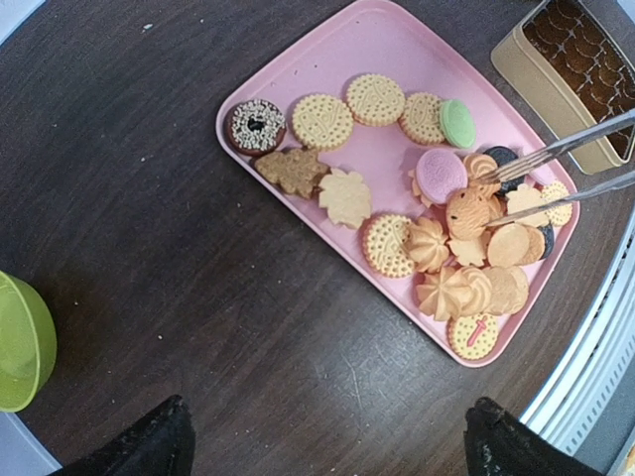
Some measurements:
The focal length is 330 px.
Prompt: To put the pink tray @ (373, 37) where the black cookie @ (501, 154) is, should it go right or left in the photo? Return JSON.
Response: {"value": "right"}

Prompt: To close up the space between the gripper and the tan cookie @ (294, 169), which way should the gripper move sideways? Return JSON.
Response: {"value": "left"}

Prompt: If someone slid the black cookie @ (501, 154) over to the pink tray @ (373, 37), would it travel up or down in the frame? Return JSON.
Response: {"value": "up"}

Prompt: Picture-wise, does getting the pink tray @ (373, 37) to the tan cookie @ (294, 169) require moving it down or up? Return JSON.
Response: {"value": "down"}

